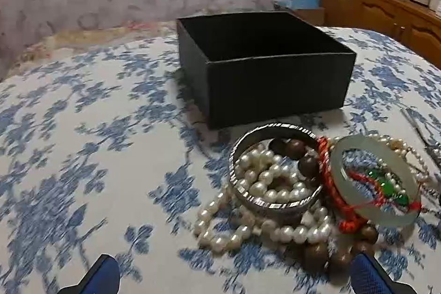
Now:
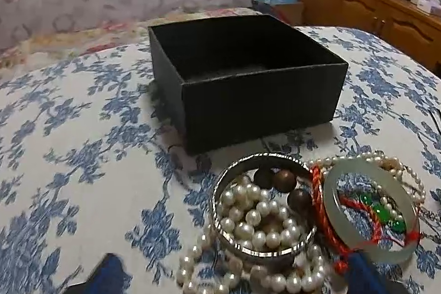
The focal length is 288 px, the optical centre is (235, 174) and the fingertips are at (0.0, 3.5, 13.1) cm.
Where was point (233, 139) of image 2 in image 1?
[251, 118]
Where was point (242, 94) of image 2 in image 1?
[259, 77]
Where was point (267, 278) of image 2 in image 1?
[276, 231]
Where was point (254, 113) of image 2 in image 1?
[270, 94]
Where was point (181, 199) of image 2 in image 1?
[202, 165]
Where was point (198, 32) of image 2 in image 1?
[223, 26]
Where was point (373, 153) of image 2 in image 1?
[380, 136]
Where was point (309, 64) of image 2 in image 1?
[319, 52]
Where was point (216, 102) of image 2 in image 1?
[237, 81]
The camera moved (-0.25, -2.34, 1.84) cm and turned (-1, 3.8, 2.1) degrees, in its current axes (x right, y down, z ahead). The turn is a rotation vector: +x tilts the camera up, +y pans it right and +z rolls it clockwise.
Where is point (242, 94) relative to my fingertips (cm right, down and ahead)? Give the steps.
Same point in image 1: (259, 77)
Lens distortion: too large to triangulate
Depth ~ 17.6 cm
Right of the camera = (x - centre x) * depth / focal length = (242 - 235) * 17.6 / 288 = 0.4 cm
Down from the camera = (y - centre y) * depth / focal length = (94 - 174) * 17.6 / 288 = -4.9 cm
Offset = (right, down, depth) - fingertips = (0.4, -4.9, 17.6) - (0.0, 3.5, 13.1) = (0.4, -8.4, 4.5) cm
Between the fingers? no
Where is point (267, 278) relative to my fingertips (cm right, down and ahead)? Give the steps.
Same point in image 1: (276, 231)
Lens distortion: too large to triangulate
Depth ~ 13.1 cm
Right of the camera ~ 1.5 cm
Down from the camera ~ 5.0 cm
Offset = (right, down, depth) - fingertips = (1.5, 5.0, 13.1) - (0.0, 3.5, 13.1) = (1.5, 1.5, 0.0) cm
Between the fingers? maybe
